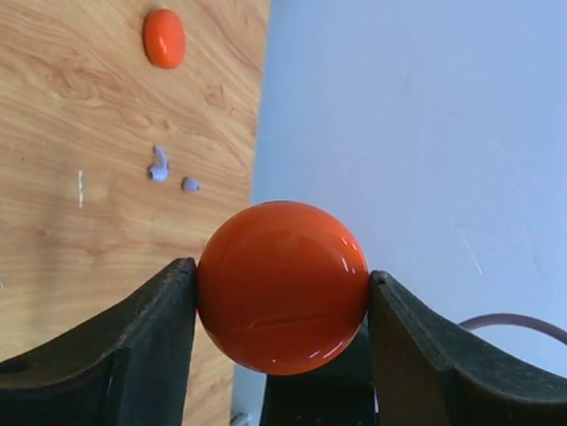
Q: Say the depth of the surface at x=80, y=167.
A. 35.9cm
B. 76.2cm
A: A
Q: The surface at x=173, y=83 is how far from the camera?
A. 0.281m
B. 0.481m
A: B
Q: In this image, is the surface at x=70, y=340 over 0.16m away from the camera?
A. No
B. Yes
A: A
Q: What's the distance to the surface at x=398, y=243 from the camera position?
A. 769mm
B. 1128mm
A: A
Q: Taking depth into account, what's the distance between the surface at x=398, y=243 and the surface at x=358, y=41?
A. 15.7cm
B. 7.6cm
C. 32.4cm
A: C
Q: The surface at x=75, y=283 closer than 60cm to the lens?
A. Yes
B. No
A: A
